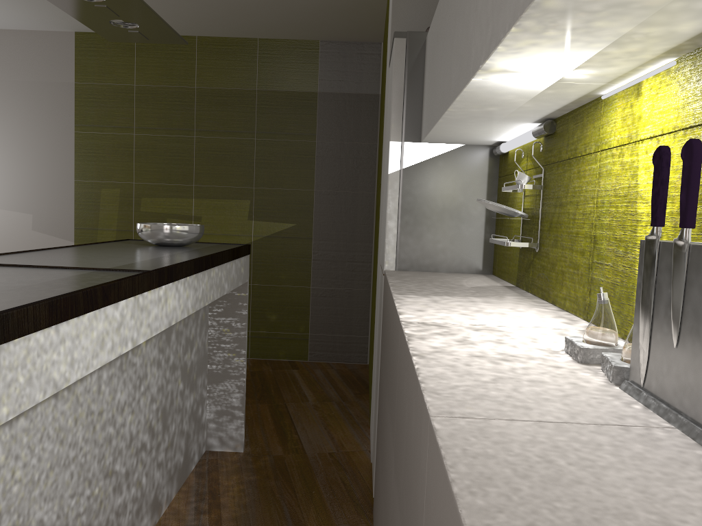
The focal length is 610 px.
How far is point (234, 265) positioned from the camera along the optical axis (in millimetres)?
2865

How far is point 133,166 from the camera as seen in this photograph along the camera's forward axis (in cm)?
524

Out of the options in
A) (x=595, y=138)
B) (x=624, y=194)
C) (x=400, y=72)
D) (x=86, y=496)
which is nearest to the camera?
(x=624, y=194)

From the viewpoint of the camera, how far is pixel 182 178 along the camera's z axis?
206 inches

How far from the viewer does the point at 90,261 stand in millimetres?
2016

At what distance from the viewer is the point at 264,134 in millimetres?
5186

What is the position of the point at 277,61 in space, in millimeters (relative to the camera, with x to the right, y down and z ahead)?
(-623, -1700, 5135)

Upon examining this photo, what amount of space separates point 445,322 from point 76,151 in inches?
187

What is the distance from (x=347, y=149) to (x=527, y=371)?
436cm

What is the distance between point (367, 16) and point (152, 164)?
221cm

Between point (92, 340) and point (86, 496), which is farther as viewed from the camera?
point (86, 496)

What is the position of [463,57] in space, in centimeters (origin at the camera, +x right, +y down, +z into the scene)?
(27, -50, 147)

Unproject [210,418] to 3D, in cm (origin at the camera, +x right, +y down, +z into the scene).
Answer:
(-76, 85, 329)

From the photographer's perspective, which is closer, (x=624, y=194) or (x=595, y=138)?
(x=624, y=194)

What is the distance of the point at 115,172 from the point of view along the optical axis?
5.25m

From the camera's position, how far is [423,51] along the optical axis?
8.31 ft

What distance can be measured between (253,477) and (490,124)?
205 cm

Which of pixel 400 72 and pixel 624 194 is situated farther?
pixel 400 72

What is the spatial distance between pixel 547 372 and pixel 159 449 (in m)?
2.00

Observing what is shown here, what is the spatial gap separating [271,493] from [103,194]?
343 cm

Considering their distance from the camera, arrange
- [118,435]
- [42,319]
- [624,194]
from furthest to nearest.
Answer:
[118,435] → [624,194] → [42,319]

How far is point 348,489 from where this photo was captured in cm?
292

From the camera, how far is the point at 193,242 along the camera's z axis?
9.46 feet
